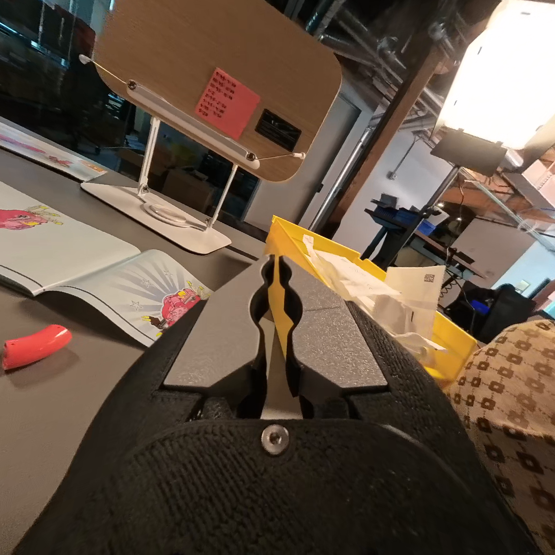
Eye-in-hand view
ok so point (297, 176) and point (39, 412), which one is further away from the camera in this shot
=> Point (297, 176).
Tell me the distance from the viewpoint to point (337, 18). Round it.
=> The depth is 8 ft.
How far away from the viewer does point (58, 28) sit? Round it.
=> Point (58, 28) sits about 10 ft away.
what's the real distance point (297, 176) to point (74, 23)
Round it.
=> approx 12 ft
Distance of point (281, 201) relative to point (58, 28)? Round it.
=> It's about 12 ft.
